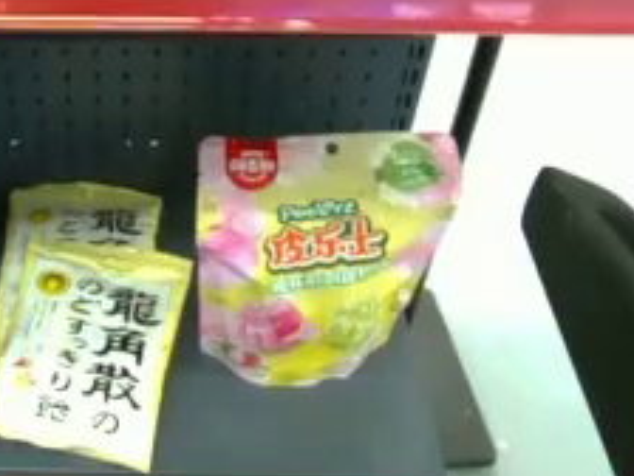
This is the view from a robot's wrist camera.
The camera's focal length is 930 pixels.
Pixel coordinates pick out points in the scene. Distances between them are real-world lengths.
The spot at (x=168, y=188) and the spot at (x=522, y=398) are 29.9 inches apart.
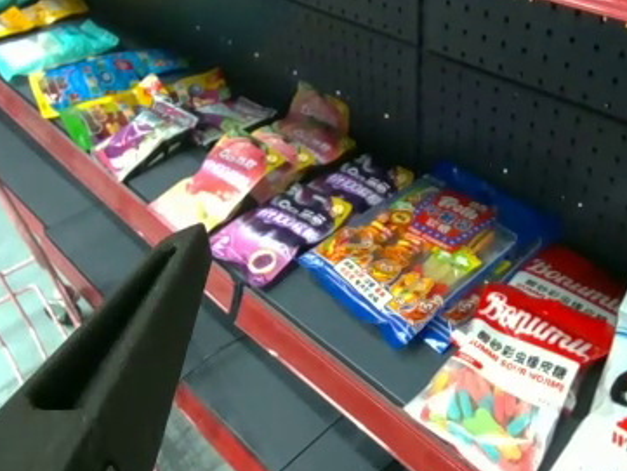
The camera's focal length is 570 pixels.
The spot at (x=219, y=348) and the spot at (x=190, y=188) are 16.1 inches apart.
